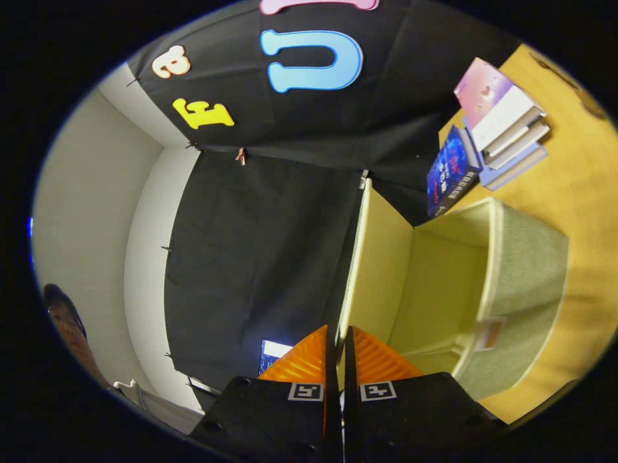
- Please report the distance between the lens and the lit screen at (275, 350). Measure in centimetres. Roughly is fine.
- I'd estimate 86 centimetres.
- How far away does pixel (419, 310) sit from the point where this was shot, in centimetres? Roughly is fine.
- Roughly 27 centimetres from the viewpoint.
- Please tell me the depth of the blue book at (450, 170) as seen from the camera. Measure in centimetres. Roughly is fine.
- About 39 centimetres from the camera.
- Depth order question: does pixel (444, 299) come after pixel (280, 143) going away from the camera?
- no
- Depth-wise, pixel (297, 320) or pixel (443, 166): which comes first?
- pixel (443, 166)
